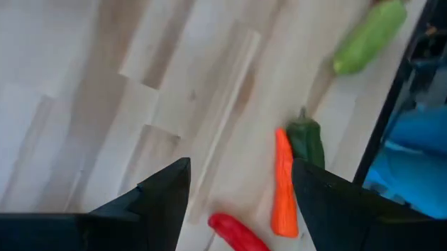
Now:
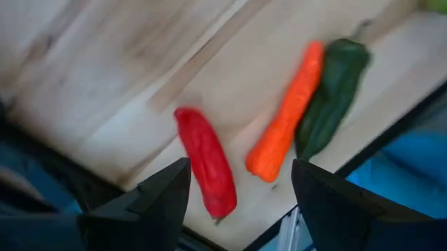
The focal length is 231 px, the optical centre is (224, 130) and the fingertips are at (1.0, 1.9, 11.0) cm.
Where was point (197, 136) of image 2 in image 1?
[230, 230]
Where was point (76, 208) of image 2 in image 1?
out of view
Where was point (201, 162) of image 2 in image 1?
[240, 247]
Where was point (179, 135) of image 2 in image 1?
[218, 234]
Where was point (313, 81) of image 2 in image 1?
[289, 156]
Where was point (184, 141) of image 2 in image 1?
[223, 237]
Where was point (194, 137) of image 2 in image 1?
[228, 232]
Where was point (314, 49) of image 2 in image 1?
[280, 136]
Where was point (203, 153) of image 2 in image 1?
[238, 239]
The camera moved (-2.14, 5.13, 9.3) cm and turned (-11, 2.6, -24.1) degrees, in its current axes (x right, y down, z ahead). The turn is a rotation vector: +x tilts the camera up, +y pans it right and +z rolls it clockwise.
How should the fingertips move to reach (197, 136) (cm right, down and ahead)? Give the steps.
In image 1: (230, 230)
Lens distortion: small
With the camera's turn undone = (230, 230) rotated by (11, -2.6, 24.1) degrees = (190, 174)
Shift in y = 174 - 136 = 38 px
Pixels from centre = 174 - 130 = 44 px
Depth = (focal length * move down - pixels from centre * move ahead) / shift = (231 * 5.13 - 44 * 9.3) / 38 = (1185.03 - 409.2) / 38 = 775.83 / 38 = 20.4 cm
Right of the camera = (x - centre x) * depth / focal length = (197 - 224) * 20.4 / 231 = -2.4 cm
Down from the camera = (y - centre y) * depth / focal length = (136 - 130) * 20.4 / 231 = 0.5 cm
Offset = (right, down, depth) - fingertips = (-2.4, 0.5, 20.4) - (1.0, 1.9, 11.0) = (-3.4, -1.4, 9.4) cm
Would the fingertips close on that exact spot? no
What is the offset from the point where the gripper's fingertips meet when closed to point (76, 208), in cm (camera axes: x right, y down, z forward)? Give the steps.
In image 1: out of view, so can't triangulate
Depth by eye ≈ 19.4 cm
Right of the camera ≈ -12.6 cm
Down from the camera ≈ 6.7 cm
Offset = (right, down, depth) - fingertips = (-12.6, 6.7, 19.4) - (1.0, 1.9, 11.0) = (-13.6, 4.8, 8.4) cm
Would the fingertips close on that exact spot? no
